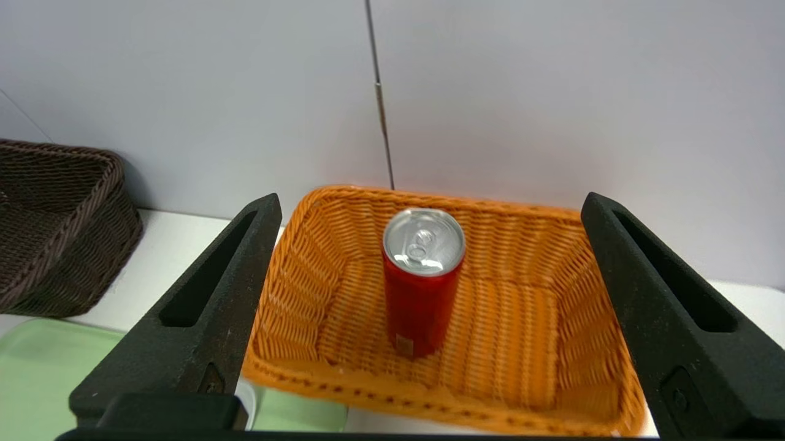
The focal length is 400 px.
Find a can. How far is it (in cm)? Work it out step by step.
Location: (424, 239)
Opposite edges: (384, 282), (457, 282)
Span in the image = 457 − 384 = 73 px
True span ≈ 5.1 cm
Distance = focal length × true span / span in the image = 400 × 5.1 / 73 = 27.9 cm
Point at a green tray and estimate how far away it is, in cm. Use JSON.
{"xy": [53, 350], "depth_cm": 41.0}
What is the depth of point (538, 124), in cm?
30.4
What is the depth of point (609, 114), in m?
0.28
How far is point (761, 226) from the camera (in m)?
0.34
